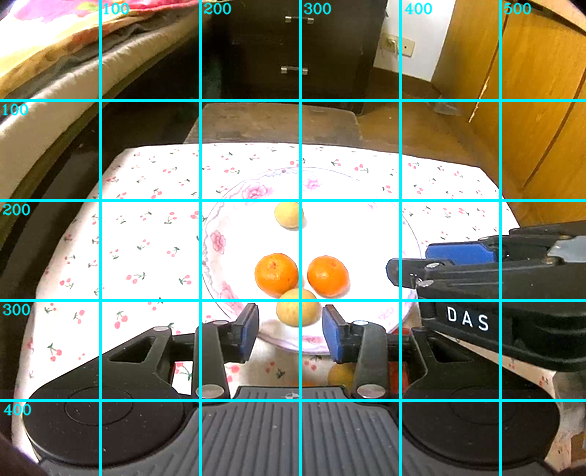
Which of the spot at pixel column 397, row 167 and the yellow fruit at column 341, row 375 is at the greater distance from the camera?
the spot at pixel column 397, row 167
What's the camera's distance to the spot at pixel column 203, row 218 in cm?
27.0 centimetres
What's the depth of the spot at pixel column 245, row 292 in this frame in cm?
21.3 centimetres
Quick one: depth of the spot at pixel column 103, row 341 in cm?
17.9 centimetres
